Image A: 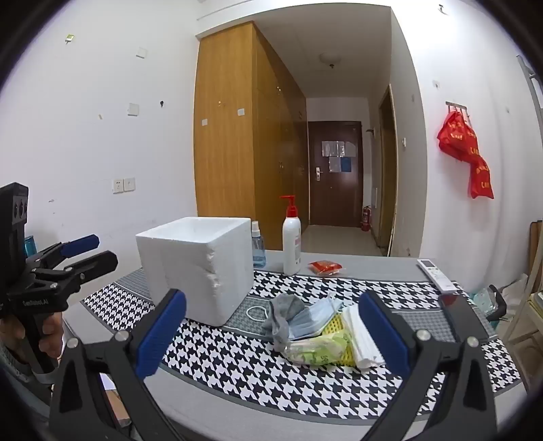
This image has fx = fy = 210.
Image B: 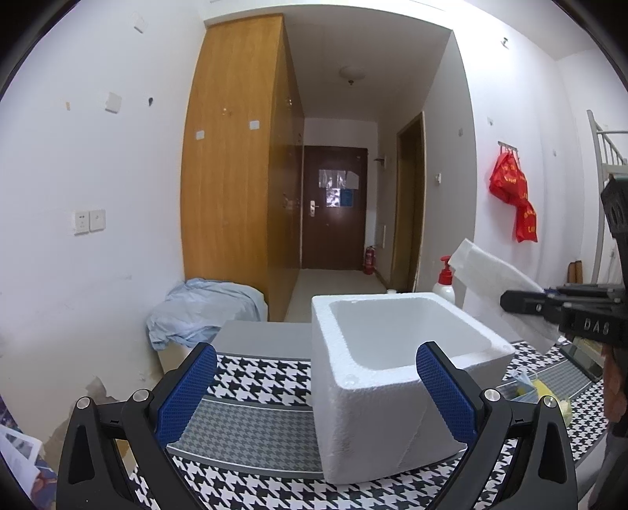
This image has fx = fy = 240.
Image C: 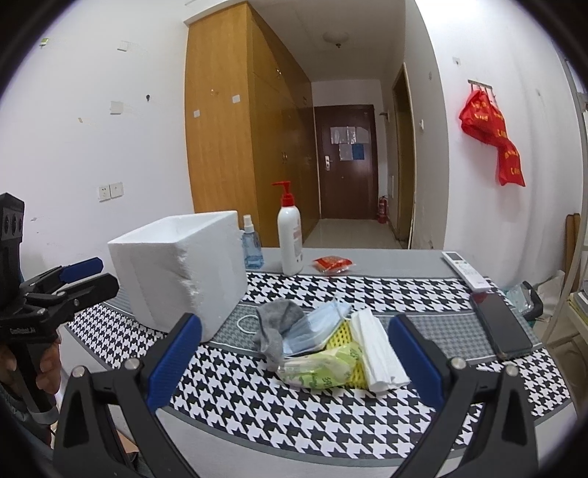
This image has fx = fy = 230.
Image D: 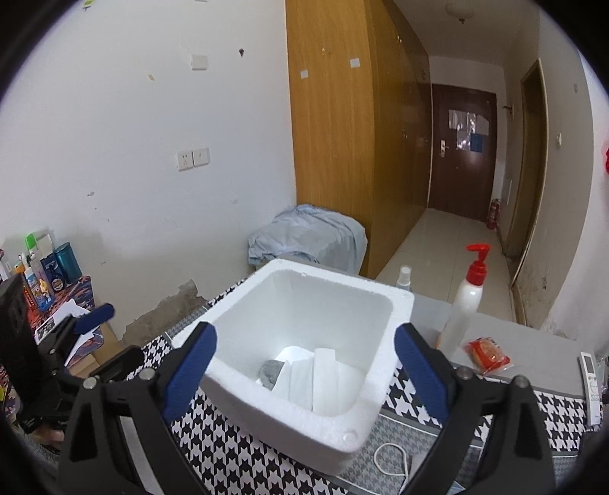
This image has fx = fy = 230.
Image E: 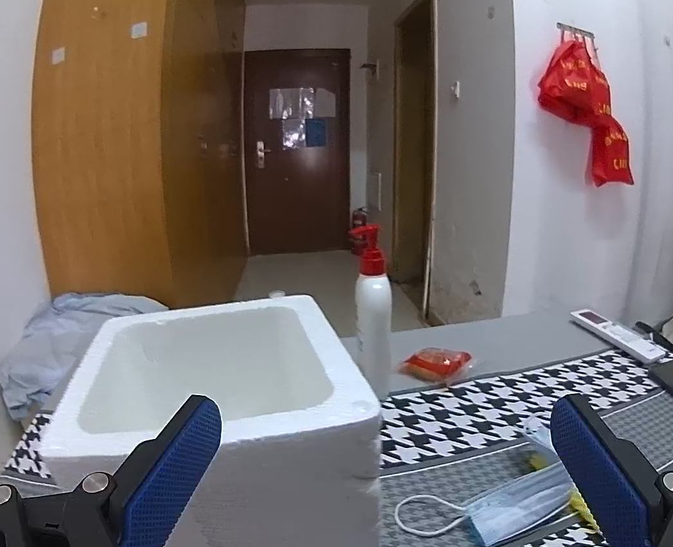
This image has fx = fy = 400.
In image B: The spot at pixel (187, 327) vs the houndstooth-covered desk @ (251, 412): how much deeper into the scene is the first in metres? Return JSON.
{"value_m": 0.711}
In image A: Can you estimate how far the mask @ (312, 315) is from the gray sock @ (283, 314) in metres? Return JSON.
{"value_m": 0.046}
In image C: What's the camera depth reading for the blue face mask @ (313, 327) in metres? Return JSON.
{"value_m": 0.270}
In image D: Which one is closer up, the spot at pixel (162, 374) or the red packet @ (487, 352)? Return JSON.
{"value": "spot at pixel (162, 374)"}
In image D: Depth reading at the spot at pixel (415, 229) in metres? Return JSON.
{"value_m": 2.648}
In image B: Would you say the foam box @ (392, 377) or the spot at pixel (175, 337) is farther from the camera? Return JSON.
{"value": "spot at pixel (175, 337)"}
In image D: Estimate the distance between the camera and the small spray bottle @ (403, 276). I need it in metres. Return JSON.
{"value_m": 0.328}
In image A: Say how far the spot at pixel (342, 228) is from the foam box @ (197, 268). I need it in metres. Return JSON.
{"value_m": 3.730}
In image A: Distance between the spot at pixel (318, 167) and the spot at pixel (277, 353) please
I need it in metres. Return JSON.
{"value_m": 3.862}
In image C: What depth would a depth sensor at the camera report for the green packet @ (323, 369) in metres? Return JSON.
{"value_m": 0.207}
